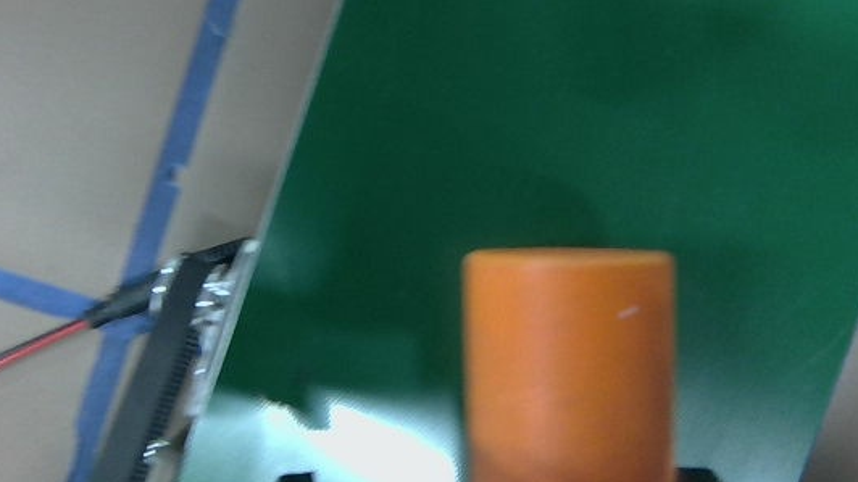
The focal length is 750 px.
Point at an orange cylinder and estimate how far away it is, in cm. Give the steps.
Location: (566, 326)
Edge pixels: (469, 433), (670, 432)
Span in pixels = √((670 − 469)² + (433 − 432)²) = 201 px
Actual span ≈ 4.3 cm
Depth = focal length × actual span / span in pixels = 750 × 4.3 / 201 = 16.0 cm
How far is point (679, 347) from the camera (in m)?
0.187
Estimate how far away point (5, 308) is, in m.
0.254
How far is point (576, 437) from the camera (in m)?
0.150
